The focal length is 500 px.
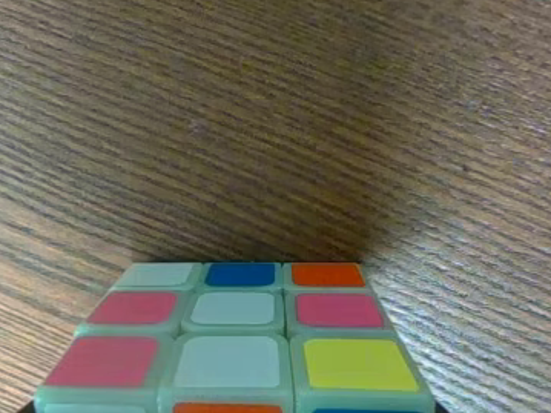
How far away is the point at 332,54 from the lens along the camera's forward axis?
0.11 metres

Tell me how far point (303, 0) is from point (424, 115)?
0.120 ft

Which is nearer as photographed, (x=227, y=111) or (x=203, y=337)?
(x=203, y=337)

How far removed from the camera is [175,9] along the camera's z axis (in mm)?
112

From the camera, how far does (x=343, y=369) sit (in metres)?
0.07

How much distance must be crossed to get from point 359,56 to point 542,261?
0.06m

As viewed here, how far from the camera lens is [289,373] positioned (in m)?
0.07

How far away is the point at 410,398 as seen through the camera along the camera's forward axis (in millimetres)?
71

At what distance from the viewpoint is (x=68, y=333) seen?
0.13 meters

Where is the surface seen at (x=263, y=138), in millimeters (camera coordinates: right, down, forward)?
(-3, -16, 117)

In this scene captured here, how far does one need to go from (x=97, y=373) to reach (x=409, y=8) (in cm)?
9.6

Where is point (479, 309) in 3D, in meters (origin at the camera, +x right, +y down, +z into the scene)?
(0.048, 0.025, 0.124)

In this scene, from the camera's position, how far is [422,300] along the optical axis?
4.87 inches

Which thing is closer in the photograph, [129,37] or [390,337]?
[390,337]

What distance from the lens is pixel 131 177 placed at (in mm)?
119

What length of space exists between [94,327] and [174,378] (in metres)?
0.02

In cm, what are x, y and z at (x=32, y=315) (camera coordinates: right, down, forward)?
(-6.6, 3.0, 12.7)

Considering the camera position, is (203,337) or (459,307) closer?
(203,337)

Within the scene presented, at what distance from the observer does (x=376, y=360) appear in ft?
0.26

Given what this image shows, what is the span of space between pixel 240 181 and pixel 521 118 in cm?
6.3

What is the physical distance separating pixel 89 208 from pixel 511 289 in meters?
0.10
